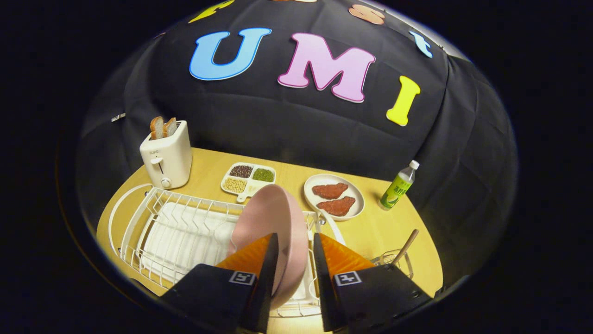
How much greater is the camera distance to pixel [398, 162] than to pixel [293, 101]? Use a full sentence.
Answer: The camera's distance to pixel [398, 162] is greater than its distance to pixel [293, 101] by 26 cm.
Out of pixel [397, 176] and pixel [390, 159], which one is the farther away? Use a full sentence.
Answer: Checking pixel [397, 176] against pixel [390, 159], the farther from the camera turns out to be pixel [390, 159].
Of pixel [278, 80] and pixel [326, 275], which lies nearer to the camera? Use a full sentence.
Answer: From the camera's viewpoint, the closer of pixel [278, 80] and pixel [326, 275] is pixel [326, 275].
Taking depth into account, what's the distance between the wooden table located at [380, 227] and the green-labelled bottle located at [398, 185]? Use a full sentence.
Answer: Measured point to point, the wooden table located at [380, 227] and the green-labelled bottle located at [398, 185] are 16 cm apart.
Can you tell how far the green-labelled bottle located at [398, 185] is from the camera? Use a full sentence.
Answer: The green-labelled bottle located at [398, 185] has a depth from the camera of 40 cm.
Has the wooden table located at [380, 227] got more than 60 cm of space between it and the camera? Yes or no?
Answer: No.
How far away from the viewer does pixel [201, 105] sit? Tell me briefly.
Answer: The z-distance from the camera to pixel [201, 105] is 43 cm.
